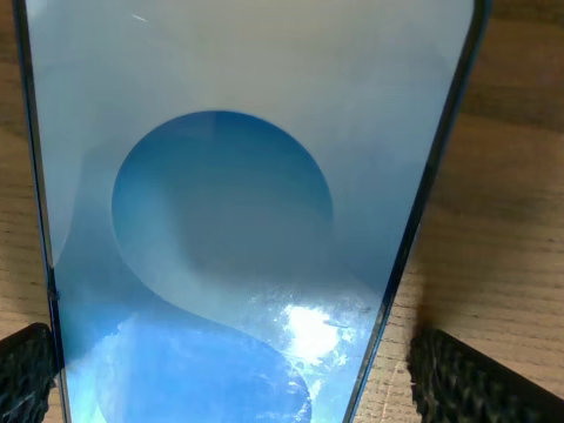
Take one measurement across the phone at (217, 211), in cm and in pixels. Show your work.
Actual size: about 8.3 cm
Edge pixels: (39, 211), (421, 211)
Size in pixels = 421 - 39 = 382 px
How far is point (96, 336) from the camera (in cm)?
9.4
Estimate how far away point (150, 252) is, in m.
0.08
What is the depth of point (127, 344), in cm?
9.4
